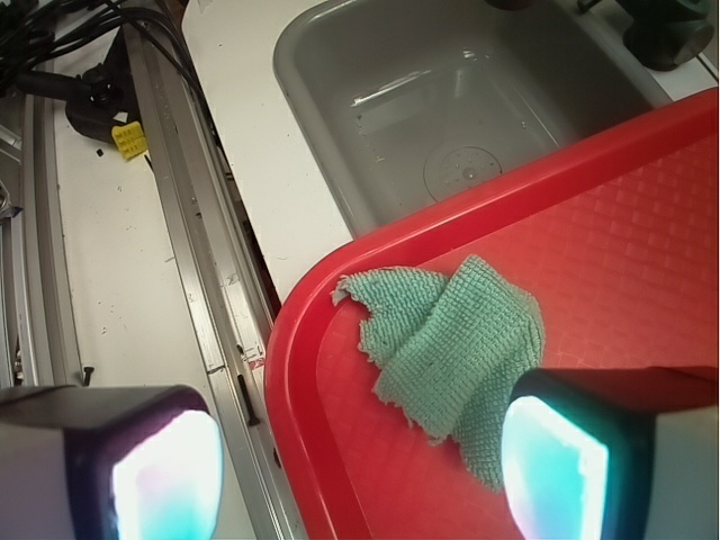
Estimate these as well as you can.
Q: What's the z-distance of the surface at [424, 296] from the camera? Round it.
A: About 8 inches.
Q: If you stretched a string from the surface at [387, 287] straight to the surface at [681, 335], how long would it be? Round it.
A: About 6 inches.
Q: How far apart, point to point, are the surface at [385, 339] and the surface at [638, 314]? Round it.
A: About 5 inches.
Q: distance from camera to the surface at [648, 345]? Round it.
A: About 7 inches.
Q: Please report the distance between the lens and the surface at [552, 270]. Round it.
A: About 8 inches.
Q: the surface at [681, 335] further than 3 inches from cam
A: Yes.
